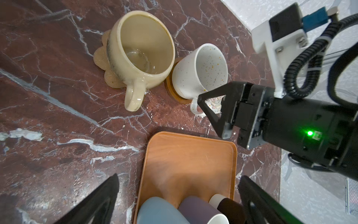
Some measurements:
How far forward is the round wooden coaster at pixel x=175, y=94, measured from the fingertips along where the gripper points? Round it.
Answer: 22 cm
